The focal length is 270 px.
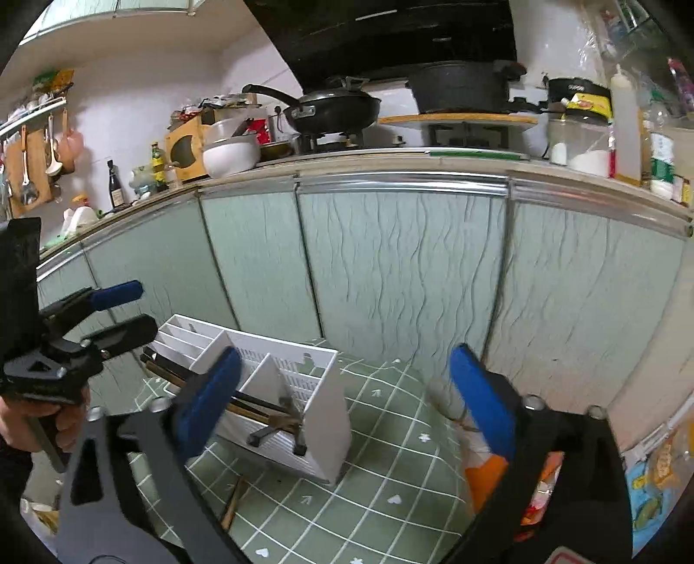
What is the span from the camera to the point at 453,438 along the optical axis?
34.9cm

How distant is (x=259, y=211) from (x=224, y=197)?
0.516 feet

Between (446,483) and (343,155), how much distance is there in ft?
2.06

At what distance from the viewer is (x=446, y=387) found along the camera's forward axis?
0.62m

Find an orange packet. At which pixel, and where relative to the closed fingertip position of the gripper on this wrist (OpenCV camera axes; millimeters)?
[490, 473], offset (317, 387, 265)

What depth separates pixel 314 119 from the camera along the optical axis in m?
0.68

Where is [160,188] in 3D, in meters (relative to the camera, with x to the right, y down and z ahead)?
(-0.898, -0.435, 1.026)

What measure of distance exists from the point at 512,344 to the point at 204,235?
0.97 m

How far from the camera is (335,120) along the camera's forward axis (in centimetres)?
68.8

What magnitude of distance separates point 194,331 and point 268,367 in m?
0.11

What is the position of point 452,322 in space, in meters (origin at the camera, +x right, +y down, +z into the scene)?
(0.230, 0.095, 0.532)

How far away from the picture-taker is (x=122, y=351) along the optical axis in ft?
0.35

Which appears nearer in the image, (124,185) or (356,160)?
(356,160)

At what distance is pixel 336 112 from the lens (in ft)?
2.17

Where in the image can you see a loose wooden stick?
(234,503)

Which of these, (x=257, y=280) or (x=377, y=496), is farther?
(x=257, y=280)

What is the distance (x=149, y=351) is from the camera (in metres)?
0.17

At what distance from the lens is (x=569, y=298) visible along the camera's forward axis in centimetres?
35.6

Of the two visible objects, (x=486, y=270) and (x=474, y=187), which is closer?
(x=474, y=187)
